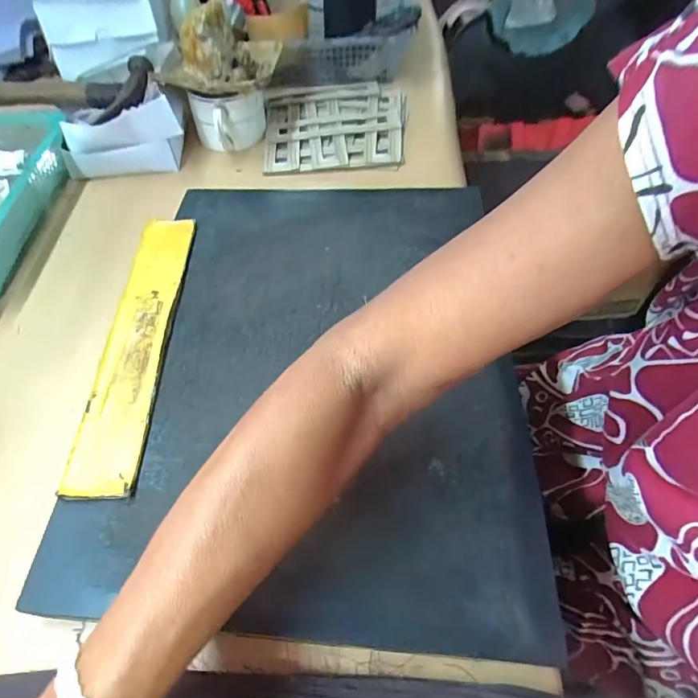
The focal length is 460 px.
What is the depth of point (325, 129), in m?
0.564
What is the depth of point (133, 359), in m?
0.357
